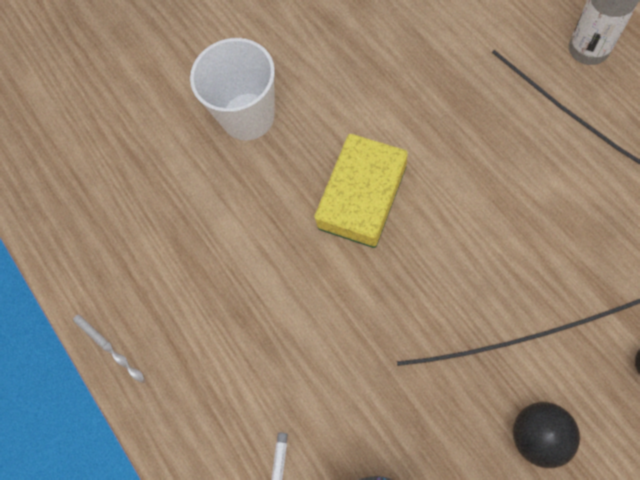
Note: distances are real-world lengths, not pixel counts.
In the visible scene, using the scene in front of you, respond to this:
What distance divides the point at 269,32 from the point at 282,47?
0.027 m

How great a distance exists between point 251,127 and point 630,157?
1.310 ft

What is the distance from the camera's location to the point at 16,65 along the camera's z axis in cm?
79.8

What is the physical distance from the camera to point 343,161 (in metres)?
0.677

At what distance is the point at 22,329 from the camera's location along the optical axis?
61.47 inches

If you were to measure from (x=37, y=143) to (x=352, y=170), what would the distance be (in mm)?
372

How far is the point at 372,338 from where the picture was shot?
650mm

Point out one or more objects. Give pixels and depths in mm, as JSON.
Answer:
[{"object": "ball", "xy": [546, 435], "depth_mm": 553}]

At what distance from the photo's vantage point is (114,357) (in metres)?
0.658

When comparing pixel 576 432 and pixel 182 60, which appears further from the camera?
pixel 182 60

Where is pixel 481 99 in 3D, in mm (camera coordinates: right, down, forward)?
(179, -156, 727)

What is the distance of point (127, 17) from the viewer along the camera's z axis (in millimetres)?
807

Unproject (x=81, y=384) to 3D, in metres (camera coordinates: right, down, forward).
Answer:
(-0.547, 0.331, 1.505)

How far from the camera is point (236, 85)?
73.6 cm

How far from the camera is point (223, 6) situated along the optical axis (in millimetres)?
800

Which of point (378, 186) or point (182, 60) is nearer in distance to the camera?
point (378, 186)

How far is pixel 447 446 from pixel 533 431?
8.6 cm
